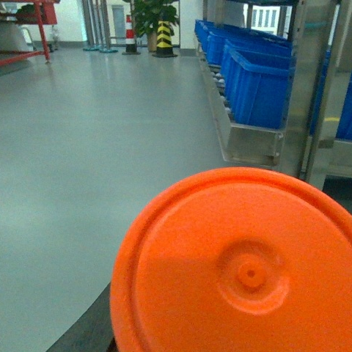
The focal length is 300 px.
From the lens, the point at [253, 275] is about 2.7 inches away.
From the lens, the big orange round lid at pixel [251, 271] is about 2.8 inches away.
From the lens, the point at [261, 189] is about 2.8 inches away.
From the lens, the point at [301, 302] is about 2.6 inches away.
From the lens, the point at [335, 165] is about 32.3 inches away.
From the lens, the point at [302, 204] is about 2.7 inches away.
